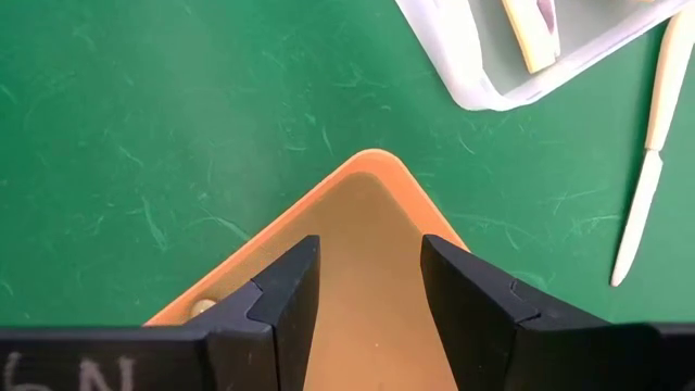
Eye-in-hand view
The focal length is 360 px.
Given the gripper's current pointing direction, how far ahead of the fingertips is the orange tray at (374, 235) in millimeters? 132 millimetres
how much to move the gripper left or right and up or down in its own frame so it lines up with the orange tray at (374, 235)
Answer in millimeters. right 9 millimetres, down 59 millimetres
